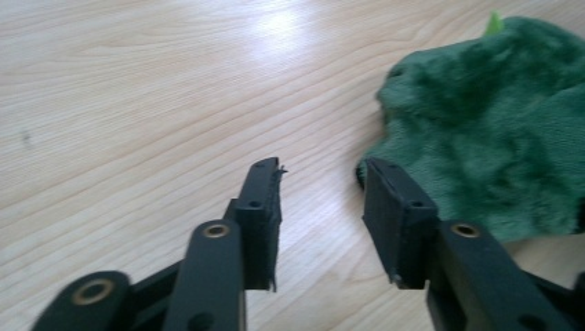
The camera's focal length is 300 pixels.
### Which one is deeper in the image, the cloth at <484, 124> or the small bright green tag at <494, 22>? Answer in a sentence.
The small bright green tag lies farther out.

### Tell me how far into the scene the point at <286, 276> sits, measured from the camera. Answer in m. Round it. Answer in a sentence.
The depth is 0.15 m.

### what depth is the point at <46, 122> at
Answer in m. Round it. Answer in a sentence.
It's 0.19 m away.

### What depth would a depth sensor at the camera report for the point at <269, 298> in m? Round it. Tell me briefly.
Estimated at 0.14 m.

